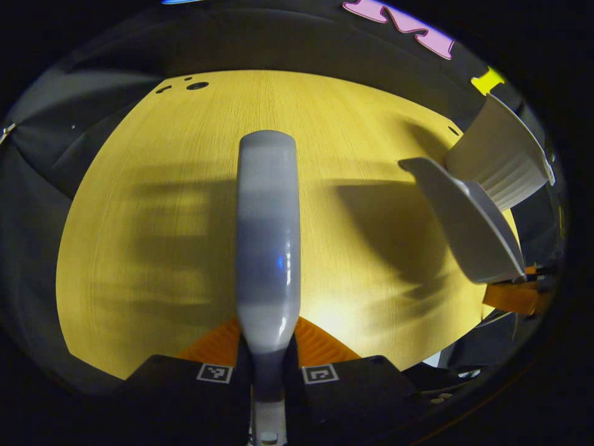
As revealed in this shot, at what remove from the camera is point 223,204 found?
0.642ft

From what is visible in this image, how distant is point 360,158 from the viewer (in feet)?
0.87

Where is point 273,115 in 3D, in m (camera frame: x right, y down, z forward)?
(-0.032, -0.197, 0.275)

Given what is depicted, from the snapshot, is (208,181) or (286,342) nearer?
(286,342)

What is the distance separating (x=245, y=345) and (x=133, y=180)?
0.25 metres

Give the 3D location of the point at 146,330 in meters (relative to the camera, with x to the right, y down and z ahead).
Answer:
(-0.141, 0.120, 0.122)

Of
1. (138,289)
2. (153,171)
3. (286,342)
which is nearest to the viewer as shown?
(286,342)

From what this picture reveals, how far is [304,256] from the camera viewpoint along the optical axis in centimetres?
18.9

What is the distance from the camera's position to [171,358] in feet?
0.19

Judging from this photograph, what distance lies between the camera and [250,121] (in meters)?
0.26

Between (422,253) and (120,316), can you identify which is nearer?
(120,316)

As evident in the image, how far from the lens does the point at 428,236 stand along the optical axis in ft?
0.76

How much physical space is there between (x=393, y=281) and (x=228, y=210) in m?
0.20

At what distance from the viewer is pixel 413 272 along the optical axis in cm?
20.5

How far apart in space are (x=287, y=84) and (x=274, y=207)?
16.15 inches

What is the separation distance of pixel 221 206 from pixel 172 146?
141mm

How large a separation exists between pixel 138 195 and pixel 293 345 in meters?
0.24

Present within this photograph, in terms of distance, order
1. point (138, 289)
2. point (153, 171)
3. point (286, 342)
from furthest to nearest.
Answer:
point (153, 171) → point (138, 289) → point (286, 342)

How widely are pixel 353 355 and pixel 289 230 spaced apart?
89 millimetres

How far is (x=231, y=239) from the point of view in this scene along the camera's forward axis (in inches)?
7.17

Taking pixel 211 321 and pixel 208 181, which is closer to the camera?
pixel 211 321

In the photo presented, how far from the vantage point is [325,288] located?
0.589ft

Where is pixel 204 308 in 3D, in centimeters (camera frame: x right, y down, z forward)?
(-8.1, 8.8, 14.9)
